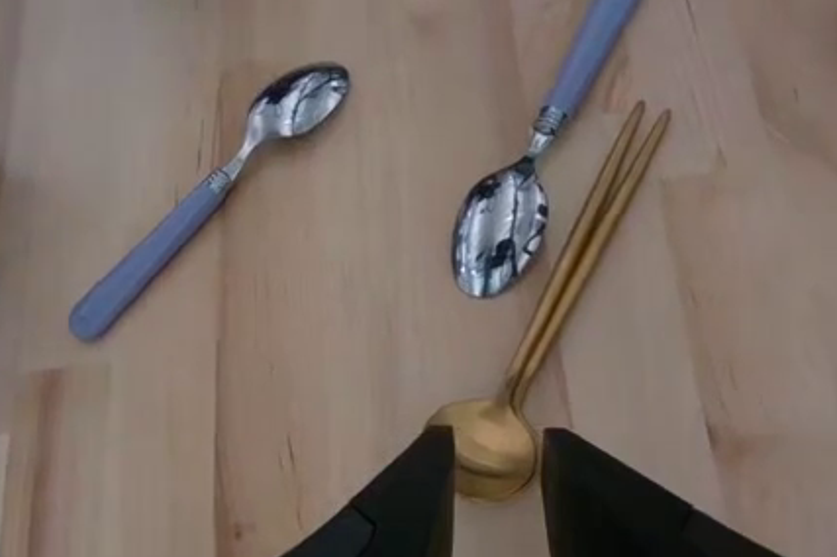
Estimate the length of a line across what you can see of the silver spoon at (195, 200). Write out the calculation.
True size ≈ 16.3 cm
Endpoints: (69, 322), (336, 64)
Size in the image = √((336 − 69)² + (322 − 64)²) = 371 px
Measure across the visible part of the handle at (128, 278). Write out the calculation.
True size ≈ 9.3 cm
Endpoints: (73, 334), (227, 180)
Size in the image = √((227 − 73)² + (334 − 180)²) = 218 px
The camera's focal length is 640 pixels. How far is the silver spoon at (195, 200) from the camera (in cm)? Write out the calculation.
Distance = focal length × true size ÷ size in the image = 640 × 16.3 ÷ 371 = 28.1 cm
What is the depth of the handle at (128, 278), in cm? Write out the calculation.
Distance = focal length × true size ÷ size in the image = 640 × 9.3 ÷ 218 = 27.3 cm
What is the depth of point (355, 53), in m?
0.293
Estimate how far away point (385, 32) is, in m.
0.294
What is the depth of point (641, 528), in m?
0.069
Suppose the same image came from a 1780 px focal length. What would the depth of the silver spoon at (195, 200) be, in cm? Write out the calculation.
Distance = focal length × true size ÷ size in the image = 1780 × 16.3 ÷ 371 = 78.2 cm
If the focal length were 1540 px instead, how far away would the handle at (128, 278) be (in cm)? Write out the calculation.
Distance = focal length × true size ÷ size in the image = 1540 × 9.3 ÷ 218 = 65.7 cm
